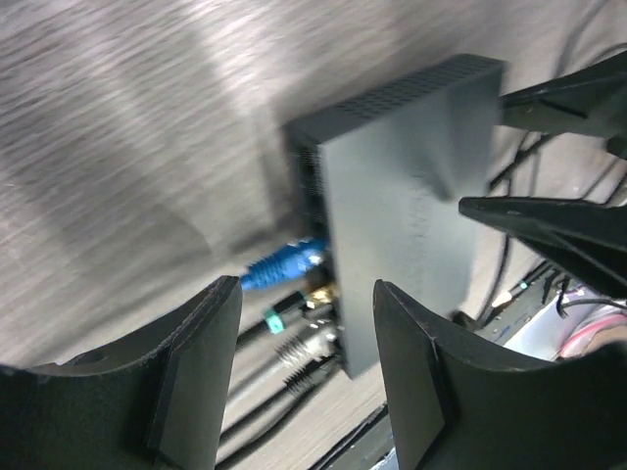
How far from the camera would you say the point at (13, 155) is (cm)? Around 10.4 cm.
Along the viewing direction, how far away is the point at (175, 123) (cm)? Around 12.4 cm.
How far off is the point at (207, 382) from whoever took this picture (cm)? Around 10.1 cm.
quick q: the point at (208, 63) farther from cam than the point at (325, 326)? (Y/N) N.
